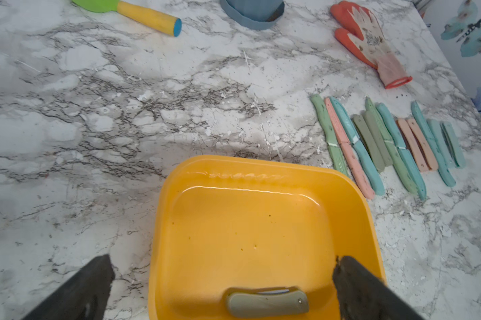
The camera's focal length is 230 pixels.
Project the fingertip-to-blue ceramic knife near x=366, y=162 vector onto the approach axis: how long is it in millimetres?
242 millimetres

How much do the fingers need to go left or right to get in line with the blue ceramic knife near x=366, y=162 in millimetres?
232 millimetres to the right

